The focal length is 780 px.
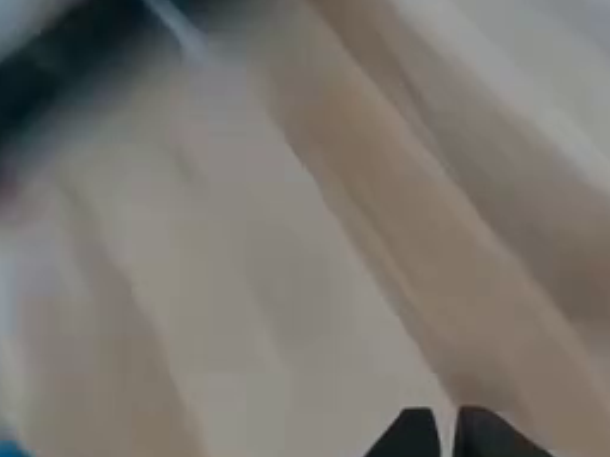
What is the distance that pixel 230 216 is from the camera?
1.081ft

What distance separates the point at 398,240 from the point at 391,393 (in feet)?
0.189

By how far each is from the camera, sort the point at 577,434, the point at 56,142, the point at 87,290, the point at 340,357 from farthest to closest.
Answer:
the point at 56,142 > the point at 87,290 > the point at 340,357 > the point at 577,434

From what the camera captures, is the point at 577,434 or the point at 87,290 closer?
the point at 577,434

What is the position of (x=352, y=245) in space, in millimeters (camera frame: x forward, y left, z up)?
(286, -18, -7)

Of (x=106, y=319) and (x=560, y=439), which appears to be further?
(x=106, y=319)

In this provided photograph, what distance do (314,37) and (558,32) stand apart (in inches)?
4.55

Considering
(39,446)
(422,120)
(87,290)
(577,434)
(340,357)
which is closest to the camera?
(577,434)

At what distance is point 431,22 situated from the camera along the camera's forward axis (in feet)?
1.057

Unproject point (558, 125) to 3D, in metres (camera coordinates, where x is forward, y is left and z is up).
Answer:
(0.263, -0.087, 0.035)

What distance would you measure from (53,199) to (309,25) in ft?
0.514

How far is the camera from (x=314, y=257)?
0.962 feet

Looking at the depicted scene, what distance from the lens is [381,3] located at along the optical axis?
1.131 feet

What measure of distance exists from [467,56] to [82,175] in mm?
205

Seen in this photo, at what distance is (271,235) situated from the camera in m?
0.311

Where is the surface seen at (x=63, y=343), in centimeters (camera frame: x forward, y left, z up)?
(34.8, 10.5, -5.1)

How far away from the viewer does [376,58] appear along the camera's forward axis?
1.078 ft

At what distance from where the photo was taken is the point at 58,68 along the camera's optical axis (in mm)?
445

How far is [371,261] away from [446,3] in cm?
11.7

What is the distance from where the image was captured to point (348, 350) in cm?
26.4

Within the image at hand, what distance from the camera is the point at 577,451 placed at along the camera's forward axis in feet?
0.671

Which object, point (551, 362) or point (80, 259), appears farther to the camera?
point (80, 259)

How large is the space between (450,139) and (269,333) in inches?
3.84
